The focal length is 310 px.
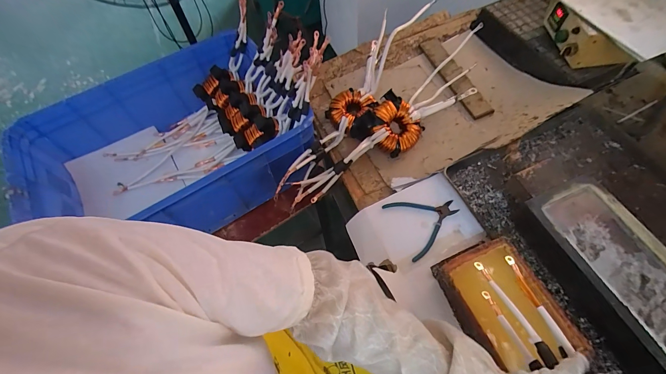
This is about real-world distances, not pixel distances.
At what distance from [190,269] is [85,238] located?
6.6 centimetres

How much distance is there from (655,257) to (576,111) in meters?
0.374

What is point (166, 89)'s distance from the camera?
0.824 m

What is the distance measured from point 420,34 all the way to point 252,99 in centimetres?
53.9

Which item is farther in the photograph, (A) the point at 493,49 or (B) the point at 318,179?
(A) the point at 493,49

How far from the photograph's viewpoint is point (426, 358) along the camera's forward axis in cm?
30.4

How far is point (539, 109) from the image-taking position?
697mm

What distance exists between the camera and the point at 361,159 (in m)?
0.721

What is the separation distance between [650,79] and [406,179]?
0.690m

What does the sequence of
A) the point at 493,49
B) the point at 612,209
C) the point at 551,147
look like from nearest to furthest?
the point at 612,209 < the point at 551,147 < the point at 493,49

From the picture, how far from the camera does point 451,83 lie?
2.604 feet

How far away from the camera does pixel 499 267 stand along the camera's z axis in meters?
0.507

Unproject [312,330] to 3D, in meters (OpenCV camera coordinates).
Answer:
(-0.022, 0.153, 0.325)

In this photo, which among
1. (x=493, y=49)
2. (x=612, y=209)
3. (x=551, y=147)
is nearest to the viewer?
(x=612, y=209)

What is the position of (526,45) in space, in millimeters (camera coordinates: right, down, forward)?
(507, -373, 800)

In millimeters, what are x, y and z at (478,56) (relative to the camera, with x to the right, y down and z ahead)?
(398, -356, 834)

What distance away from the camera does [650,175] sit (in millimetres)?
628

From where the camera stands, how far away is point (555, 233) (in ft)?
1.657

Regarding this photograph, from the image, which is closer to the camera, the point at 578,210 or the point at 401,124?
the point at 578,210

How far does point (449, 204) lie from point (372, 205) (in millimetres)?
157

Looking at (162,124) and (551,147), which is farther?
(162,124)

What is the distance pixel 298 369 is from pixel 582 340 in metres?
0.423

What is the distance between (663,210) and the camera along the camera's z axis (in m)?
0.594
